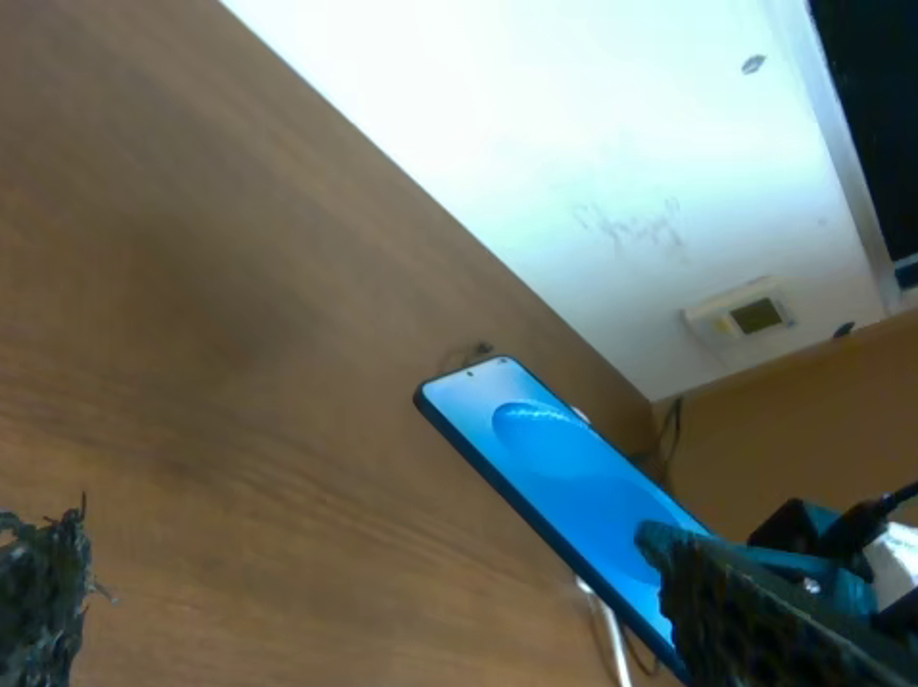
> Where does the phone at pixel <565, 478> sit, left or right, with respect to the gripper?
right
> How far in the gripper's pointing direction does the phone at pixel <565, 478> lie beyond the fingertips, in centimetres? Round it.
15 centimetres
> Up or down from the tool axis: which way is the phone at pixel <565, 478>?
down
